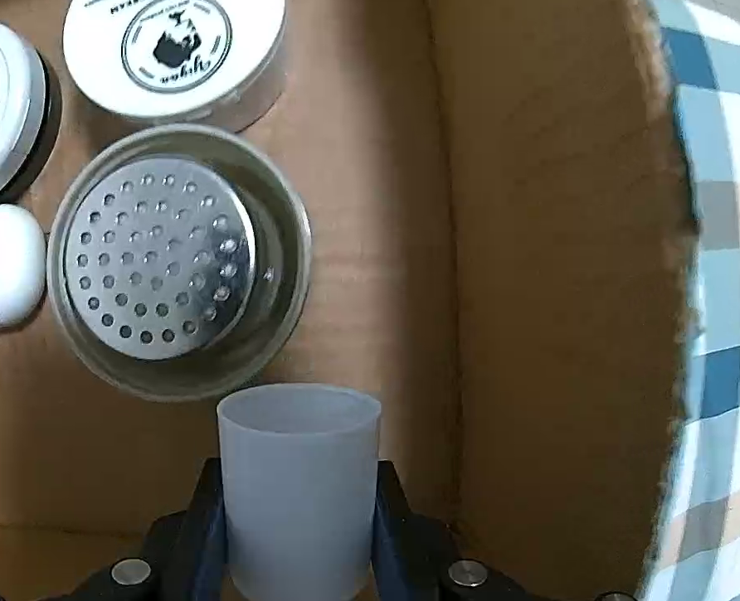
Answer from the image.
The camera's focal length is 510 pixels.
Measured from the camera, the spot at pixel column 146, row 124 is 11.7 cm away.
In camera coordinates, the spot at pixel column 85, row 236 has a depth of 9.8 cm.
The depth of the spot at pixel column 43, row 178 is 14.6 cm.
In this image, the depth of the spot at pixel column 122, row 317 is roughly 9.7 cm.
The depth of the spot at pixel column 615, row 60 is 7.0 cm.
